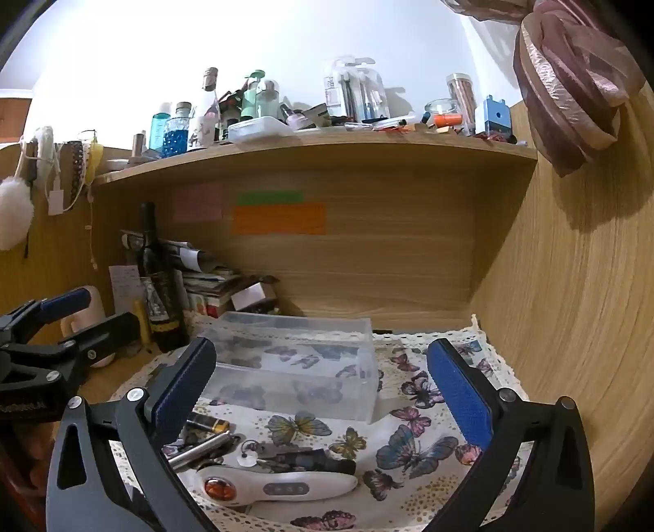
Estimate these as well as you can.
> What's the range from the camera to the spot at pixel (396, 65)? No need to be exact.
40 cm
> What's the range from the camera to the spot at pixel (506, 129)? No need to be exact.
26 cm
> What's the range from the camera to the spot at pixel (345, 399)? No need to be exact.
27 cm
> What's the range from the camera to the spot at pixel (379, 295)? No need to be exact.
52 cm
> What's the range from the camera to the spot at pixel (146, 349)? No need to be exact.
42 cm
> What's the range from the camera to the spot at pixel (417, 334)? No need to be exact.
46 cm
